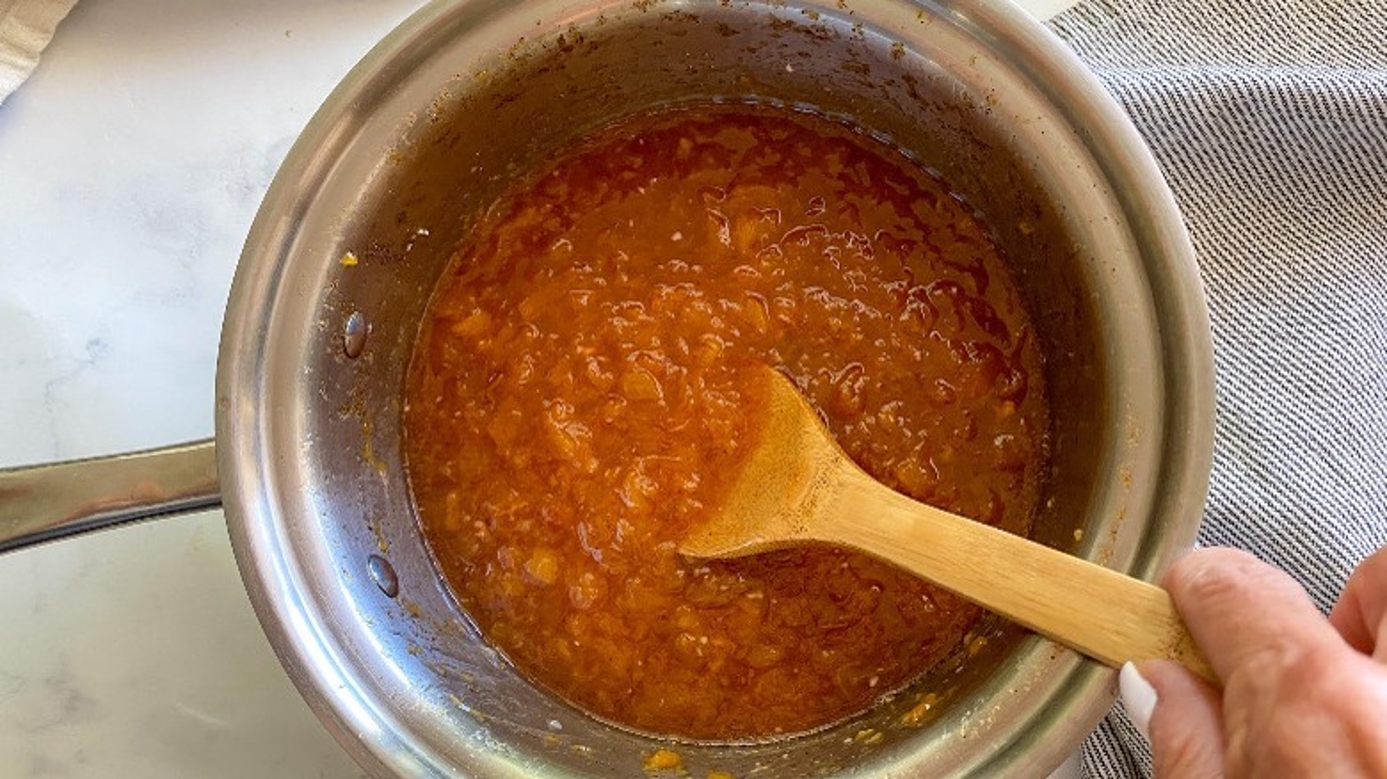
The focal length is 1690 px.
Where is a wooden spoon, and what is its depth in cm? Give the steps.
Position in the image: (930, 545)
Edges: (744, 470), (1213, 678)
Span in the image = √((1213 - 744)² + (678 - 470)²) = 513 px
Actual span ≈ 12.3 cm
Distance = focal length · actual span / span in the image = 1690 · 12.3 / 513 = 40.5 cm
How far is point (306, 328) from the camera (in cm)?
41.5
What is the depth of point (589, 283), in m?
0.466
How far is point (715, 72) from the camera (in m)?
0.464
